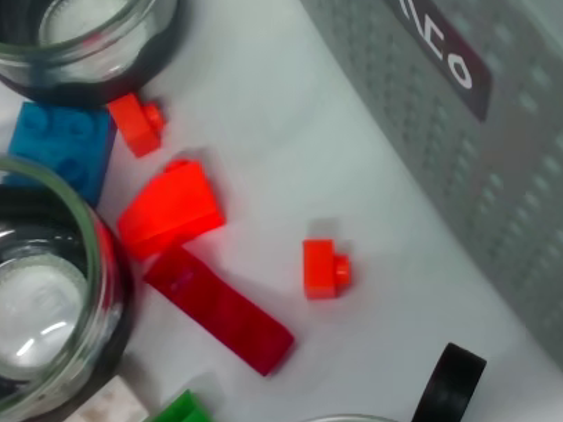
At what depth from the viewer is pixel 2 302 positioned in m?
0.279

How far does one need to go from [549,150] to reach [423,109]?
2.47 inches

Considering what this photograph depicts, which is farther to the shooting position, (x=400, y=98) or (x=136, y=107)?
(x=136, y=107)

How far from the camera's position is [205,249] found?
277 millimetres

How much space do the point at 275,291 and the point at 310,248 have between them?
21 millimetres

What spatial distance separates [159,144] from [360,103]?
70mm

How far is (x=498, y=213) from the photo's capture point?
207 mm

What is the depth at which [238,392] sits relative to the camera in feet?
0.860

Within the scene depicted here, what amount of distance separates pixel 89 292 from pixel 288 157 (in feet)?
0.290

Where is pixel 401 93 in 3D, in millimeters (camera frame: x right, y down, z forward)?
(33, -32, 229)

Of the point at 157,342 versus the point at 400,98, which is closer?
the point at 400,98

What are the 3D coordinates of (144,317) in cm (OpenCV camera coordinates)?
(-4.4, 3.4, 27.2)

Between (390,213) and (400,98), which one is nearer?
(400,98)

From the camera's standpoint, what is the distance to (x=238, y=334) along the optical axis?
25.9 centimetres

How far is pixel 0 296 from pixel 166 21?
10.5 centimetres

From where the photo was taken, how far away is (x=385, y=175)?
0.913 feet

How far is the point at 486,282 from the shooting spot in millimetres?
263

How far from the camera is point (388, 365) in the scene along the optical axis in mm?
260

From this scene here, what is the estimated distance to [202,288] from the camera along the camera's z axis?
0.867 ft

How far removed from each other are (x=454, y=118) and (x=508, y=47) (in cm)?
5.2

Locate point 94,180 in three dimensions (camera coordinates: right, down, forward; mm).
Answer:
(-62, -10, 281)
